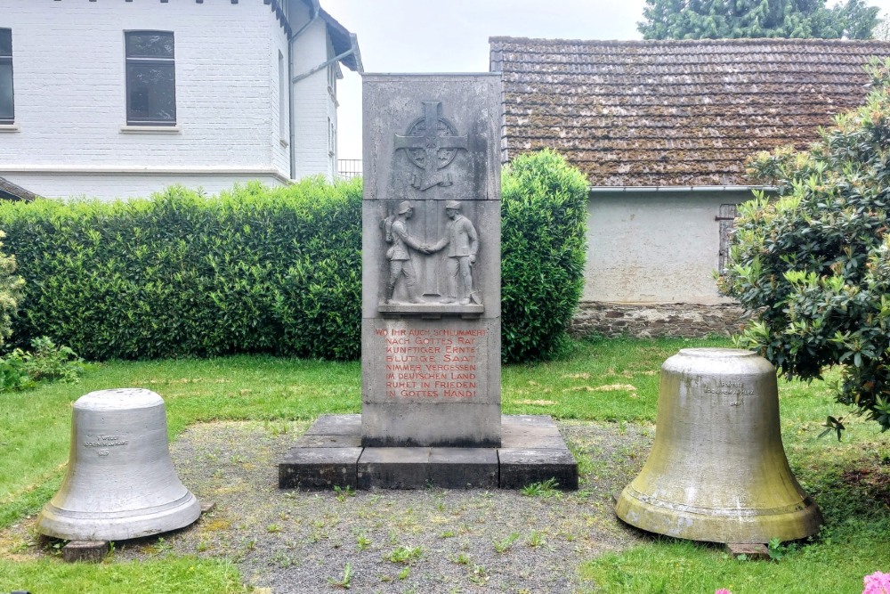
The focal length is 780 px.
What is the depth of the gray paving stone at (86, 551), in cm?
466.4
